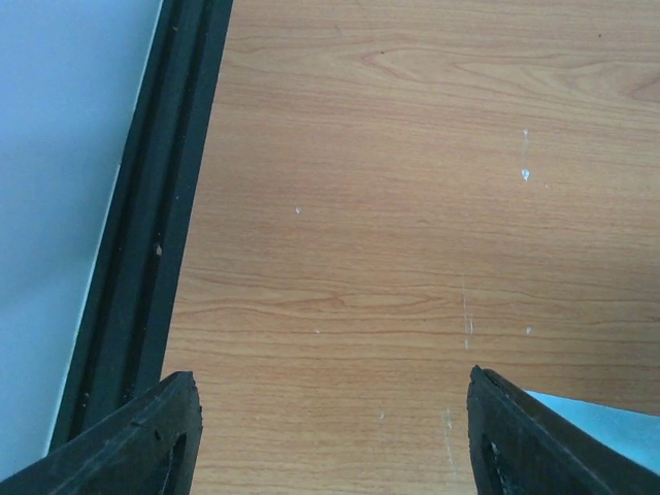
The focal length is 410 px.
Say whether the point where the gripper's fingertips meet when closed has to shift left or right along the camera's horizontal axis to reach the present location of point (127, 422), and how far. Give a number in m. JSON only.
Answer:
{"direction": "left", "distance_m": 0.035}

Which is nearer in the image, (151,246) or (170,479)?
(170,479)

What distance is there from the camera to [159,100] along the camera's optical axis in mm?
289

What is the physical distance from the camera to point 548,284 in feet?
0.84

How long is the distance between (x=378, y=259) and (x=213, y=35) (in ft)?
0.71

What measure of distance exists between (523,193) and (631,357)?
0.12 meters

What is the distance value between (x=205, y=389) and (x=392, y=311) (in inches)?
4.65

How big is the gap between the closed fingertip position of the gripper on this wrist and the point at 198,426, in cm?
3.3

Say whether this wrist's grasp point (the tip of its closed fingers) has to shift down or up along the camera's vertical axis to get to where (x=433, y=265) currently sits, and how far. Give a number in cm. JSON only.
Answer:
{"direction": "up", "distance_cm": 2.4}

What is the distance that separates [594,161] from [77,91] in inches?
13.59

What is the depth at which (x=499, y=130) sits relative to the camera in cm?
29.0

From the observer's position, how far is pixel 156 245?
0.851 ft

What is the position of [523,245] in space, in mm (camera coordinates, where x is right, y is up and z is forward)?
(129, 2, 263)

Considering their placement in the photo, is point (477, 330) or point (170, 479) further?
point (477, 330)

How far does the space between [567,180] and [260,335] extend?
0.765 feet

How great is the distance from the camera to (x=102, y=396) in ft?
0.77

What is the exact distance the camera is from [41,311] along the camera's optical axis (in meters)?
0.23

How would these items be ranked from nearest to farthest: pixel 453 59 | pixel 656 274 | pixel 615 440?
pixel 615 440 → pixel 656 274 → pixel 453 59

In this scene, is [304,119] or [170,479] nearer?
[170,479]

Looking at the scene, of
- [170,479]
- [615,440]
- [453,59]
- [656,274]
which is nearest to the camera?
[170,479]

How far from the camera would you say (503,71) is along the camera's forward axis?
12.03 inches

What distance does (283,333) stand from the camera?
0.789 ft

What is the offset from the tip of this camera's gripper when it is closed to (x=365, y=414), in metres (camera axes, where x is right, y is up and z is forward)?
(0.021, -0.059, 0.133)

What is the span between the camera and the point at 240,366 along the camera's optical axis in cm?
23.4

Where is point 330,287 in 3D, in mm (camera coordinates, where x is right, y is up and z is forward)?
(2, -24, 250)

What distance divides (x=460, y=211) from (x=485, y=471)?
20.6 centimetres

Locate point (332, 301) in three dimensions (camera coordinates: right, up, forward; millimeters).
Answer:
(4, -32, 247)
